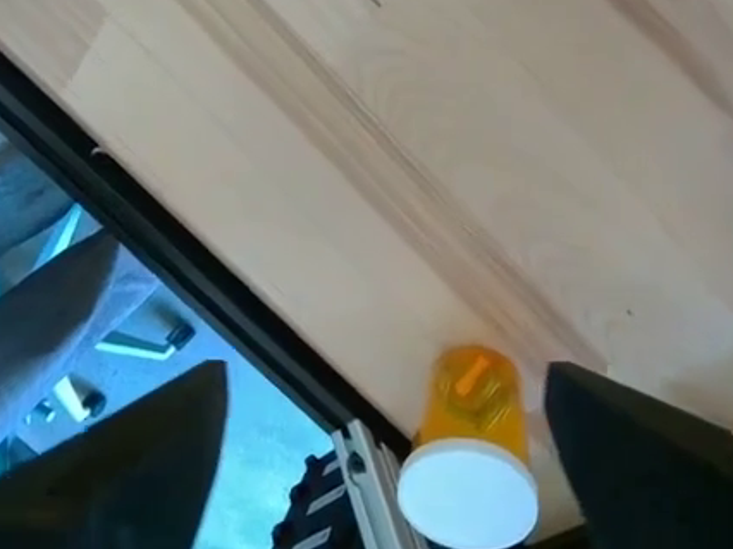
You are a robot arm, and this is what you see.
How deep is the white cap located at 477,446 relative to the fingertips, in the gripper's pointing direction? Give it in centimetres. I'd say 4.7 cm.
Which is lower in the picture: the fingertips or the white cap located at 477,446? In the picture, the white cap located at 477,446 appears lower than the fingertips.
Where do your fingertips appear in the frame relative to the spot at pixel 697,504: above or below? The fingertips appear above the spot at pixel 697,504 in the frame.
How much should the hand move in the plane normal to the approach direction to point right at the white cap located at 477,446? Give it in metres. Shift 0.030 m to the right and 0.051 m down.
